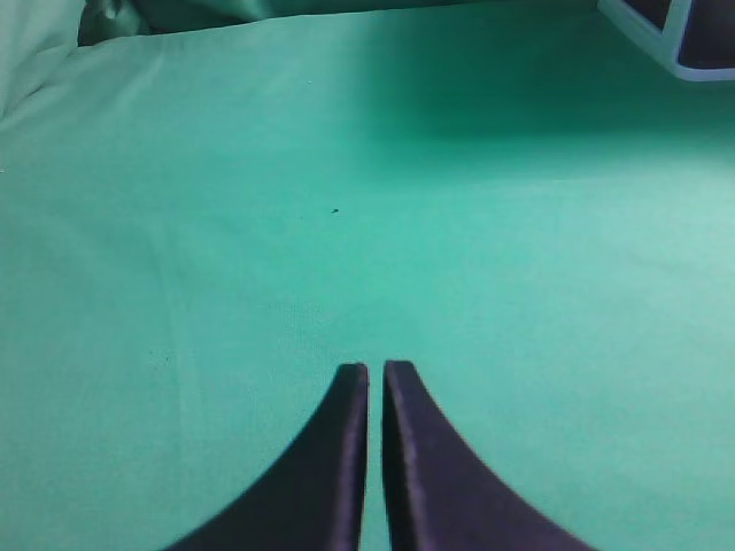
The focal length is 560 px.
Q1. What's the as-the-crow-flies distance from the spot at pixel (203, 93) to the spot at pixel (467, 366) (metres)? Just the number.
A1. 0.405

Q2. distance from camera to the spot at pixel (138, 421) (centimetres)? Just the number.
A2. 27.1

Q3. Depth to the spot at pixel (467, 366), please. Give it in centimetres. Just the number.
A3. 28.2

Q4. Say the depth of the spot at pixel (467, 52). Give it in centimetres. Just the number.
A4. 59.0

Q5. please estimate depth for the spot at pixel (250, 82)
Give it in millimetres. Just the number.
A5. 567

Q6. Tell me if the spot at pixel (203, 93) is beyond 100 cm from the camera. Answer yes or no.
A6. no

